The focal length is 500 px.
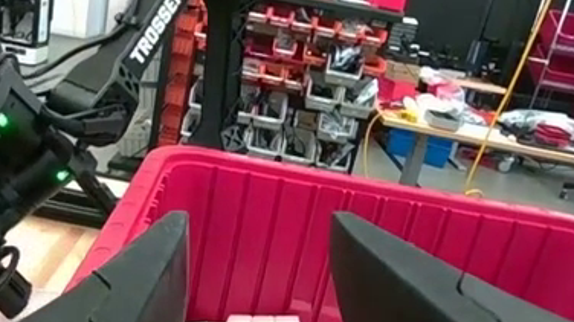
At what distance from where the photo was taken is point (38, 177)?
0.397m

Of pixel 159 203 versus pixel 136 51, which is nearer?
pixel 159 203

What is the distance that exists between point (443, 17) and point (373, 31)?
107.84 inches

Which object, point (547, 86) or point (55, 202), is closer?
point (55, 202)

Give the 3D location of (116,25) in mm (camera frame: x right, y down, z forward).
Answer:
(-164, -131, 457)

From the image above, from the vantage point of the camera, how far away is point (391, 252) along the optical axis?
86mm

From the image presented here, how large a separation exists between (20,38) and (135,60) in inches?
206.07

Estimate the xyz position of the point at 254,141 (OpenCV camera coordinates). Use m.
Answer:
(-0.163, -0.094, 2.363)

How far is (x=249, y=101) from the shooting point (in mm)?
2303

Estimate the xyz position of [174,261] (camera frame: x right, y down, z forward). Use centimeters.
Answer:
(-1.9, 1.7, 8.0)

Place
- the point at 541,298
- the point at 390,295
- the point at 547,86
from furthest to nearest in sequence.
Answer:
the point at 547,86
the point at 541,298
the point at 390,295

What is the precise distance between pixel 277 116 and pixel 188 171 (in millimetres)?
1883

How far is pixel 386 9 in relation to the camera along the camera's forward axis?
7.161ft

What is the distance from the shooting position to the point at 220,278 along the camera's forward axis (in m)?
0.528

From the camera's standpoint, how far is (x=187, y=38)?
7.972 feet

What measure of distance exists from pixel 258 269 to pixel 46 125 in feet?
0.859

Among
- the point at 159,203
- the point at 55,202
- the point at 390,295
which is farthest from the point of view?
the point at 55,202

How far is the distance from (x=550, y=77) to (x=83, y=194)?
4730 millimetres

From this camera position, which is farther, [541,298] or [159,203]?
[541,298]

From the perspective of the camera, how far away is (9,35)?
4786 mm

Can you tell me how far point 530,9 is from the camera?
4725 mm

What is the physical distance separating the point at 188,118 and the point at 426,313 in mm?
2247

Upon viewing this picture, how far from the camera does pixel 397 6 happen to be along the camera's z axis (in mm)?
2213
